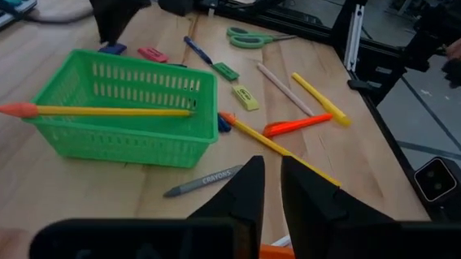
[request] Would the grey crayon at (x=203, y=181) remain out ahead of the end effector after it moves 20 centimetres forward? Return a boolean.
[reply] false
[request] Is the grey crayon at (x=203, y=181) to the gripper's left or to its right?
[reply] left
